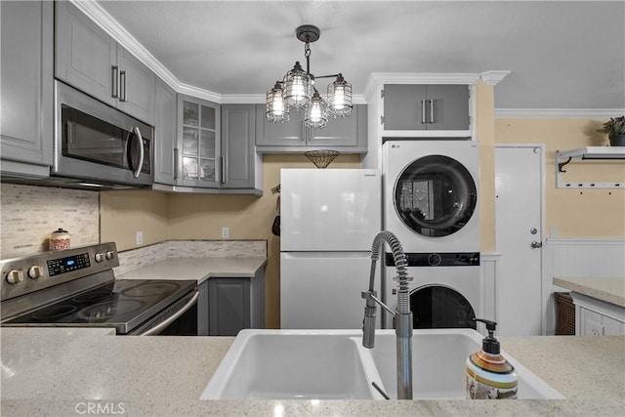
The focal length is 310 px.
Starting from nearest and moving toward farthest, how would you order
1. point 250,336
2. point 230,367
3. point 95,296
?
point 230,367
point 250,336
point 95,296

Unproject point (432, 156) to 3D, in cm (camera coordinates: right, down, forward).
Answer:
(83, -36, 218)

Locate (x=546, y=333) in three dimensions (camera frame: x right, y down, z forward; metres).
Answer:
(2.45, 1.31, 3.28)

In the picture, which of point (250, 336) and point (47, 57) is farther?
point (47, 57)

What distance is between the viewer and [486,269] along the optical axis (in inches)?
94.8

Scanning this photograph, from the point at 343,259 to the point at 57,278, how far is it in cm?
165

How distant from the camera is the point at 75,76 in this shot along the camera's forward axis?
141 centimetres

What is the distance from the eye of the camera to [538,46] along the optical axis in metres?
1.96

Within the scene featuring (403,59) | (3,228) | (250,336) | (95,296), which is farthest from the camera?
(403,59)

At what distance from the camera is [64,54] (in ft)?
4.42

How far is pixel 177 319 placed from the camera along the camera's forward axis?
1765 millimetres

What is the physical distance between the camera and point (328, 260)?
2234mm

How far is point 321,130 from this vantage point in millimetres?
2807

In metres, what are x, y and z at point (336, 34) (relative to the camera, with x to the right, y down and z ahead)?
(0.14, -1.00, 1.80)

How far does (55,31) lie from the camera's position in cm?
131

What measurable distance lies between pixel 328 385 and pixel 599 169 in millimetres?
3836

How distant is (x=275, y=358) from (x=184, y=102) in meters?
2.26

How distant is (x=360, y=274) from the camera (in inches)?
87.7

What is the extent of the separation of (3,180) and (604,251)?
15.8ft

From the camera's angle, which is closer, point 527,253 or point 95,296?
point 95,296

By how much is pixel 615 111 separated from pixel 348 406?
14.4 feet

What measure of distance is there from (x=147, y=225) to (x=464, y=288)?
2.58 metres

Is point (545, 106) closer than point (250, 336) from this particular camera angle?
No
